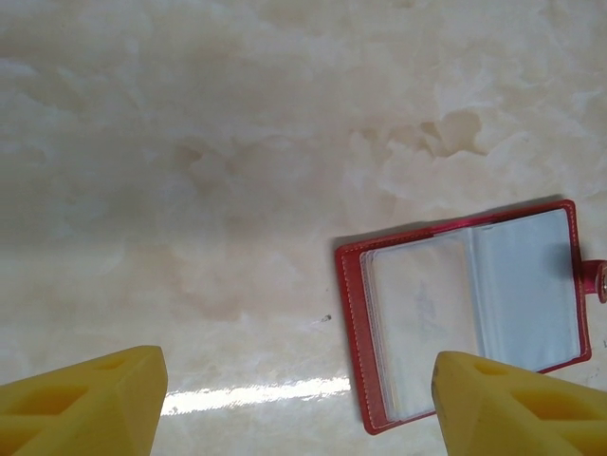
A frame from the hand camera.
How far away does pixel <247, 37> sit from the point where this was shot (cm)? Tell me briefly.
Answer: Close to 19 centimeters.
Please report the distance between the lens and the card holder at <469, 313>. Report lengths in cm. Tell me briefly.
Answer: Somewhere near 21 centimeters.
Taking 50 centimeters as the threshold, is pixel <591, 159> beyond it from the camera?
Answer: no
